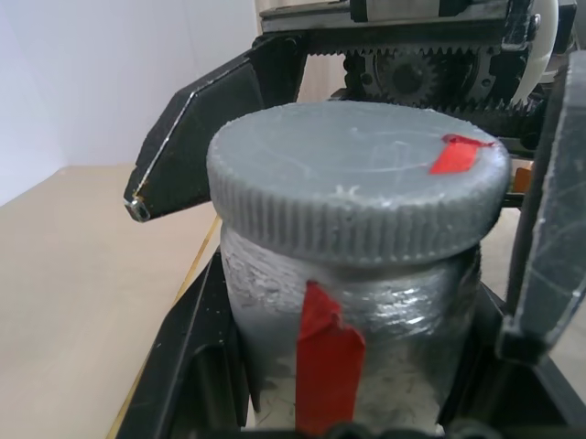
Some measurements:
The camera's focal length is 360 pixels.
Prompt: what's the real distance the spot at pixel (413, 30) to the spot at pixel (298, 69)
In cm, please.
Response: About 3.5 cm, straight-line.

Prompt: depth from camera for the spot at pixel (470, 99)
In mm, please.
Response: 96 mm, roughly.

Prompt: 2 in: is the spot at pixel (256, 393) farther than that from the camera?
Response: yes

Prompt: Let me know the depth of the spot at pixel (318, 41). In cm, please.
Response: Estimated at 10.3 cm.

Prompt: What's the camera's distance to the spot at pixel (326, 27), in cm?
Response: Its depth is about 10.1 cm.

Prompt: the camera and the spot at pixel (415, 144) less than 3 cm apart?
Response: no

